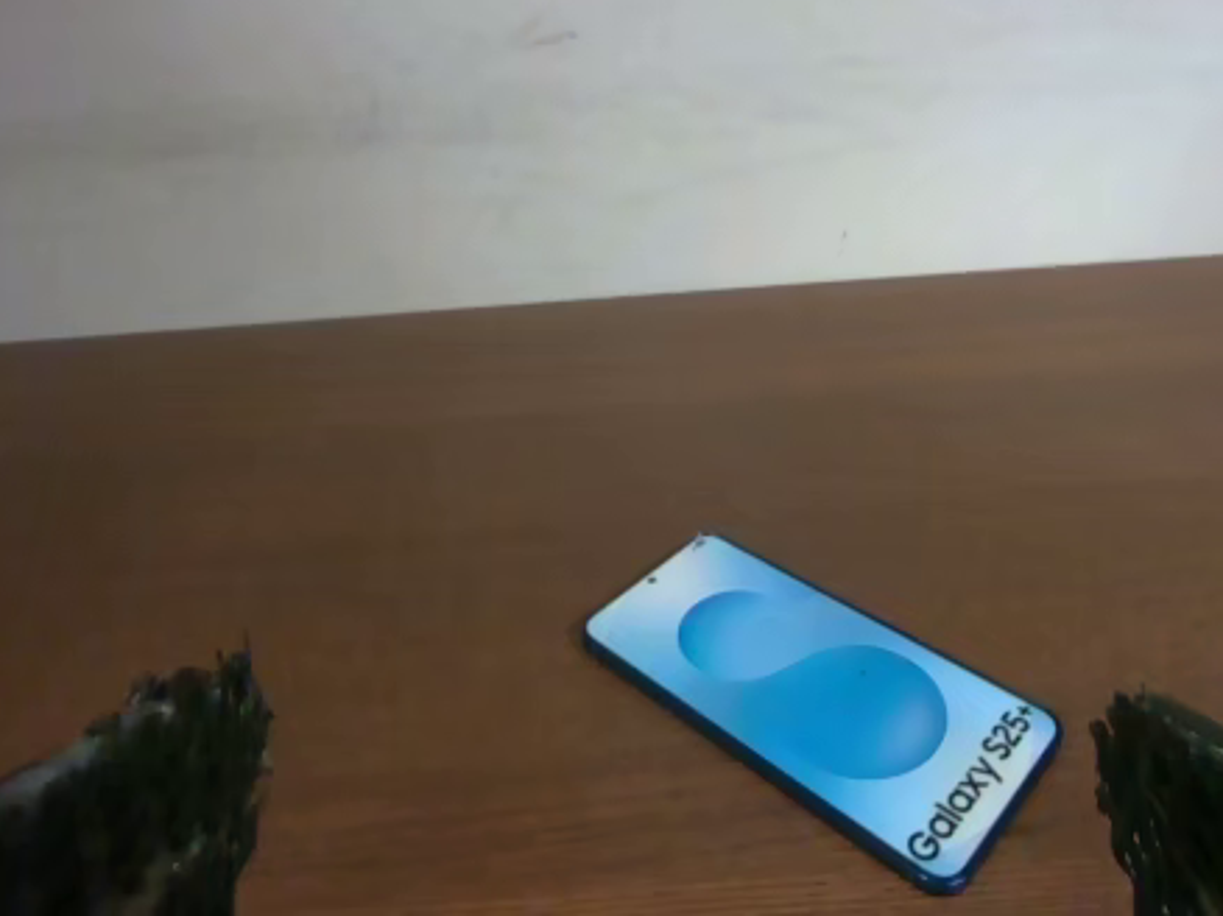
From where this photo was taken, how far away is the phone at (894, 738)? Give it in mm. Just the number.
291
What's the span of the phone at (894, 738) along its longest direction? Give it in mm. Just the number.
156
